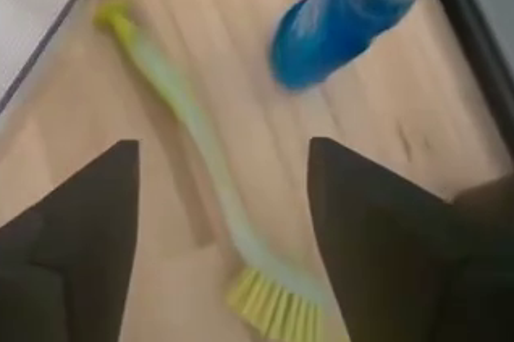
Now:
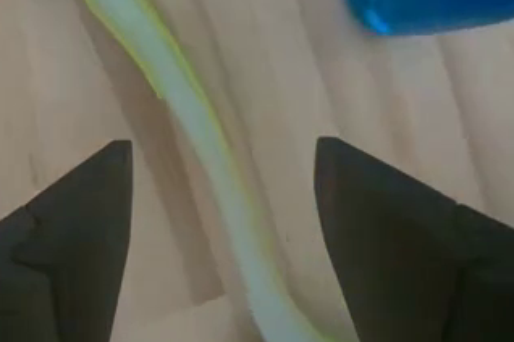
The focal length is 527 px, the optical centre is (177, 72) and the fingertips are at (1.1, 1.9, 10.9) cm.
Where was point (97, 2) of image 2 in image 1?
[142, 69]
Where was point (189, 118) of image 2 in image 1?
[197, 135]
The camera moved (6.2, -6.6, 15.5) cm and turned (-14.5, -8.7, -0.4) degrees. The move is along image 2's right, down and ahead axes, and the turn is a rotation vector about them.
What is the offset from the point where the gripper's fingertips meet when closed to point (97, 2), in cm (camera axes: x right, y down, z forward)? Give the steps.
Same point in image 1: (142, 69)
Lens distortion: small
Corrected for the turn = (142, 69) rotated by (14.5, 8.7, 0.4) degrees = (223, -68)
Disparity in x = 223 − 97 = 126 px
Pixels from centre = 223 − 177 = 46 px
Depth = (focal length × move right − pixels from centre × move ahead) ÷ disparity = (527 × 6.2 − 46 × 15.5) ÷ 126 = (3267.4 − 713) ÷ 126 = 2554.4 ÷ 126 = 20.3 cm
Right of the camera = (x − centre x) × depth ÷ focal length = (97 − 177) × 20.3 ÷ 527 = -3.1 cm
Down from the camera = (y − centre y) × depth ÷ focal length = (2 − 72) × 20.3 ÷ 527 = -2.7 cm
Offset = (right, down, depth) − fingertips = (-3.1, -2.7, 20.3) − (1.1, 1.9, 10.9) = (-4.2, -4.6, 9.4) cm
Would the fingertips close on that exact spot? no
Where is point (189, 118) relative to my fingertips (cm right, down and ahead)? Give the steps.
Same point in image 1: (197, 135)
Lens distortion: small
Corrected for the turn = (197, 135) rotated by (14.5, 8.7, 0.4) degrees = (279, 1)
Disparity in y = 1 − 118 = -117 px
Pixels from centre = 1 − 72 = -71 px
Depth = (focal length × move down − pixels from centre × move ahead) ÷ disparity = (527 × (-6.6) − (-71) × 15.5) ÷ (-117) = (-3478.2 − (-1100.5)) ÷ (-117) = -2377.7 ÷ (-117) = 20.3 cm
Right of the camera = (x − centre x) × depth ÷ focal length = (189 − 177) × 20.3 ÷ 527 = 0.5 cm
Down from the camera = (y − centre y) × depth ÷ focal length = (118 − 72) × 20.3 ÷ 527 = 1.8 cm
Offset = (right, down, depth) − fingertips = (0.5, 1.8, 20.3) − (1.1, 1.9, 10.9) = (-0.6, -0.1, 9.4) cm
Would the fingertips close on that exact spot? no
